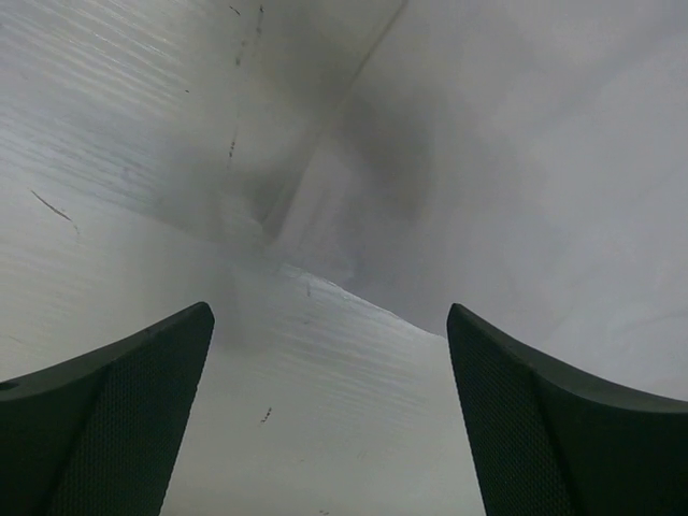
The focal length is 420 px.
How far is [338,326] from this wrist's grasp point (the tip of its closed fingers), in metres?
0.060

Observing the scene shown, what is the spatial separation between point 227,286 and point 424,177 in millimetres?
95

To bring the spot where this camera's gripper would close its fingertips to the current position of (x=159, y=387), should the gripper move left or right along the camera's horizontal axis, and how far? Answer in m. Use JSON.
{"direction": "left", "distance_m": 0.041}

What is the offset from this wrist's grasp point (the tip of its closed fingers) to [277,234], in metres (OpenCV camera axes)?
(-0.021, -0.028, 0.025)

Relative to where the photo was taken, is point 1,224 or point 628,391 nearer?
point 628,391

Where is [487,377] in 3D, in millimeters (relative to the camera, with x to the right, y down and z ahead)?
(36, 29, 106)

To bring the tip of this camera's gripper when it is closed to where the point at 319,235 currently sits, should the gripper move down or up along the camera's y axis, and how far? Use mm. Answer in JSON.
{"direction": "up", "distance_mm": 28}

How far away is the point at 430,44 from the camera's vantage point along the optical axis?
14.6 cm

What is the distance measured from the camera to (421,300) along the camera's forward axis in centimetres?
20.8

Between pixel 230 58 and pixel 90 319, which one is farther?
pixel 90 319

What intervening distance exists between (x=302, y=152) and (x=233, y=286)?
0.066m

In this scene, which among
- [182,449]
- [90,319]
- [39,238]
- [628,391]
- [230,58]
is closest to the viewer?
[628,391]

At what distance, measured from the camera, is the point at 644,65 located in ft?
0.537

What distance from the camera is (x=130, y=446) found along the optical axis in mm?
93

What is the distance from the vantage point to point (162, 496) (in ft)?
0.367

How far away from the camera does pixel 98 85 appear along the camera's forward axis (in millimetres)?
134

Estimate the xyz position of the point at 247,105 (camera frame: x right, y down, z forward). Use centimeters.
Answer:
(-3.3, -5.4, 14.6)

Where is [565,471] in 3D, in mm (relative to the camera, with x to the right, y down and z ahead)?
(37, 35, 69)

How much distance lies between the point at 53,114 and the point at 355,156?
4.05 inches

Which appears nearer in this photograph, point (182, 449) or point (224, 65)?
point (224, 65)

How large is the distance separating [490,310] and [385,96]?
0.125 meters

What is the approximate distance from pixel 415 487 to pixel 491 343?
0.246 meters

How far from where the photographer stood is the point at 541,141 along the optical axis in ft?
0.569

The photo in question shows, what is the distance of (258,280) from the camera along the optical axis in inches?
7.27

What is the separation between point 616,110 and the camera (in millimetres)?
172

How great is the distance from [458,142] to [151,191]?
4.70 inches

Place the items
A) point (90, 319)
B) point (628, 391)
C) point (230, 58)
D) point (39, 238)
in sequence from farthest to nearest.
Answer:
point (90, 319) → point (39, 238) → point (230, 58) → point (628, 391)
